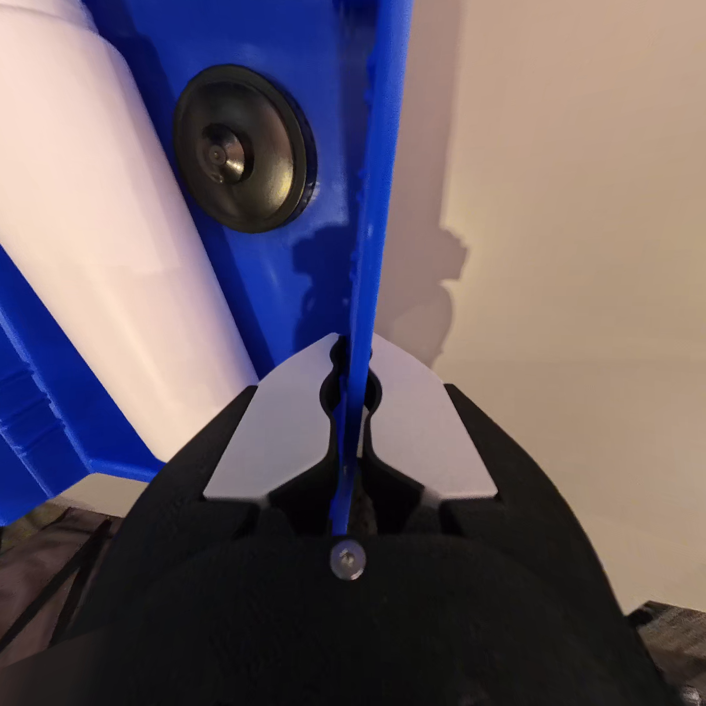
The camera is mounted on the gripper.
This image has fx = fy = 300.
Can you tell how far pixel [385, 215] is from the camera? Round it.

3 inches

Which one is closer up, pixel [487, 381] or pixel [274, 67]?

Pixel [274, 67]

How much farther off is pixel [296, 276] than pixel [40, 36]? Round it.

3 inches

Find the depth of pixel [266, 5]. Round it.

5 inches

does the camera sit more than 3 inches from pixel [41, 208]

Yep

